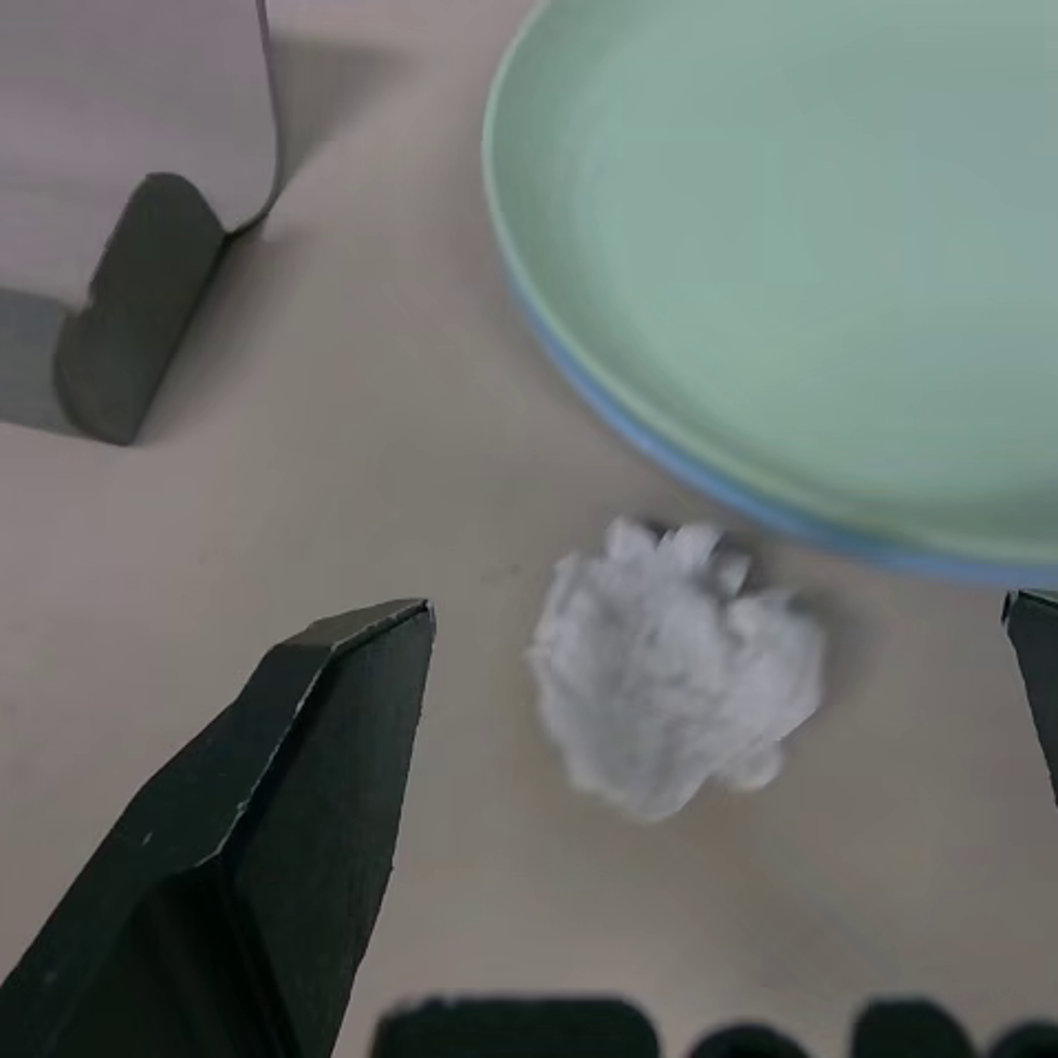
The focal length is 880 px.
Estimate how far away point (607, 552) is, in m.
0.16
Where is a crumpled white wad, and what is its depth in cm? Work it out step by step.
Position in the image: (671, 691)
Edges: (545, 597), (787, 742)
Size in the image = sqrt((787 - 545)^2 + (742 - 597)^2) = 282 px
Real size: about 4.9 cm
Depth = focal length * real size / size in the image = 880 * 4.9 / 282 = 15.3 cm
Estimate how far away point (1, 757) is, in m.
0.15
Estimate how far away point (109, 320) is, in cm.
16.5
